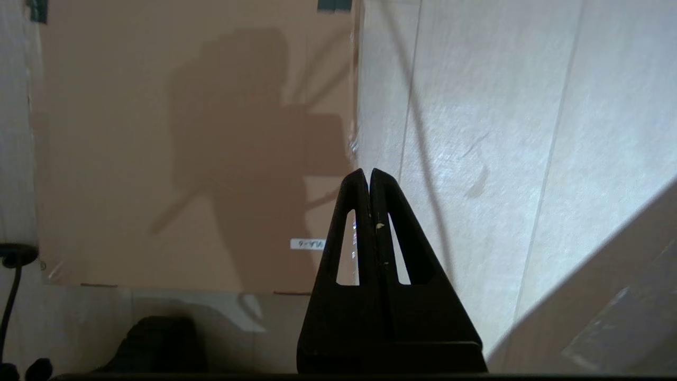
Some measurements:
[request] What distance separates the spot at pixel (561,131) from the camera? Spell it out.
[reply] eighteen inches
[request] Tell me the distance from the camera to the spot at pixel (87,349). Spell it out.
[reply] twenty-two inches
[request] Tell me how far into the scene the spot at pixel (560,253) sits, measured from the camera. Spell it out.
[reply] nineteen inches
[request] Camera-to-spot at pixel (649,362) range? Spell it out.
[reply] twenty inches
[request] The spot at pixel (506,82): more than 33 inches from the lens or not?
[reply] no
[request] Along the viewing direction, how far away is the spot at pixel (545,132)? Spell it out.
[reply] eighteen inches
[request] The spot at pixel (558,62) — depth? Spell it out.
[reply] seventeen inches
